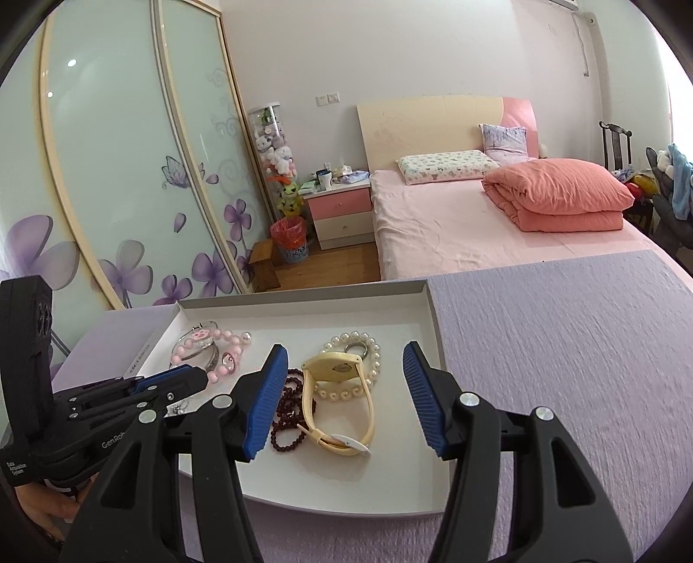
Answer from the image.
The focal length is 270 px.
Hey, which is nearer the camera, the pink bed at <454, 234> or the yellow watch at <337, 368>? Answer: the yellow watch
Hey, which is nearer the camera, the spot at <524, 106> or the spot at <215, 474>? Answer: the spot at <215, 474>
Hey, which is nearer the camera, the spot at <475, 195> or the spot at <443, 82>? Answer: the spot at <475, 195>
Hey, which is nearer the camera, the spot at <266, 169> or the spot at <146, 208>? Answer: the spot at <146, 208>
please estimate depth for the spot at <522, 121> Answer: 1.53 m
how far away is the spot at <146, 208> from the pink bed at <454, 234> Answer: 1.31 m
